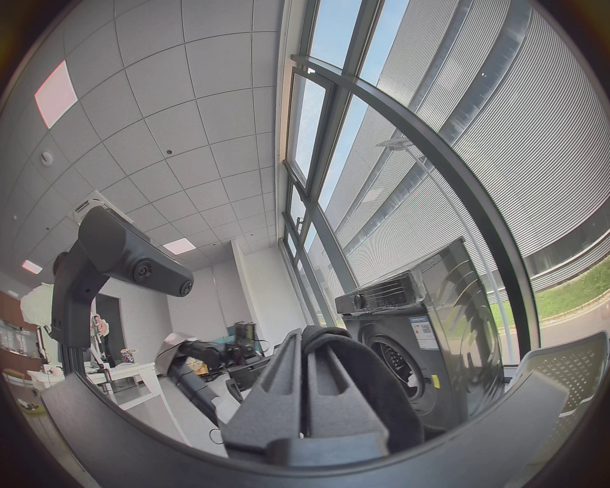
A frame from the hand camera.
Query: The point at (x=271, y=155) from the point at (x=433, y=126), distance? (Unit: metres) Answer in JSON.
Result: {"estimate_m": 2.27}
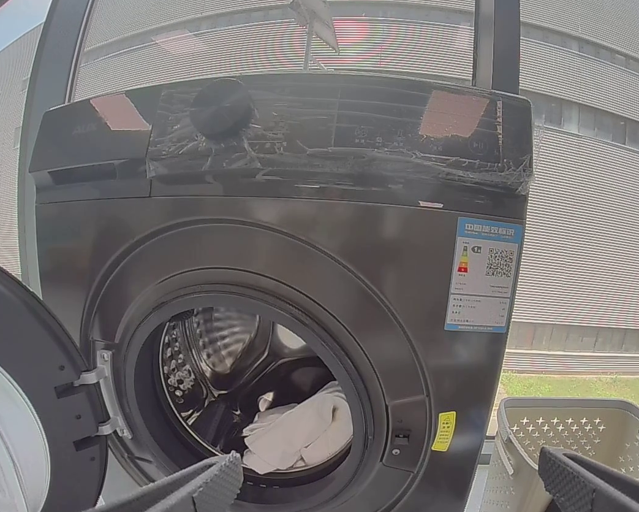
Query: The point at (x=461, y=230) from the white cloth located at (x=295, y=432), distance? (Unit: metres) Answer in JSON.
Result: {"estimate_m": 0.40}
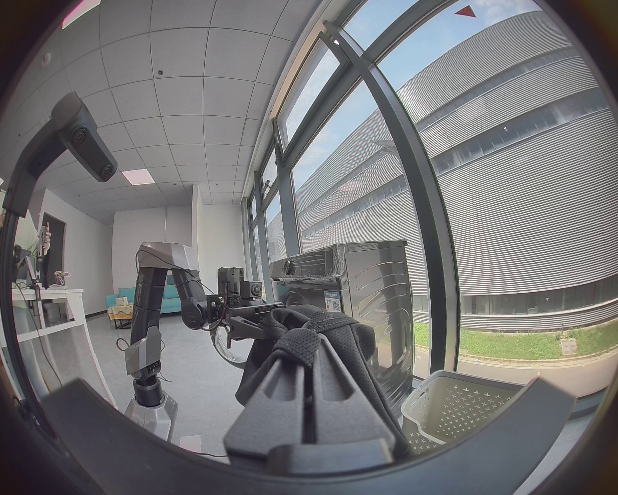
Query: The point at (x=318, y=96) from the washing machine located at (x=360, y=284), distance? (Unit: metres) Answer in JSON.
Result: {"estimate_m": 1.63}
